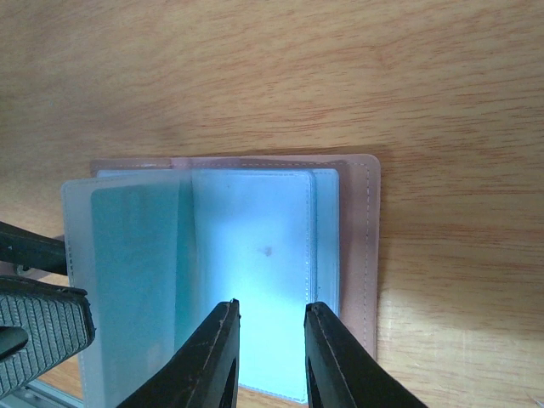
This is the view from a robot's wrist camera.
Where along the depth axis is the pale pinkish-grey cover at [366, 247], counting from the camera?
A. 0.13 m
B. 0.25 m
A
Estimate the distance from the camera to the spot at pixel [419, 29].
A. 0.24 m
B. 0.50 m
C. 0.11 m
C
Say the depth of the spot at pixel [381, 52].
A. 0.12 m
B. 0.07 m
A
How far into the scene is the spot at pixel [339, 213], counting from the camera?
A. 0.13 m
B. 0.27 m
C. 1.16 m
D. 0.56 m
A
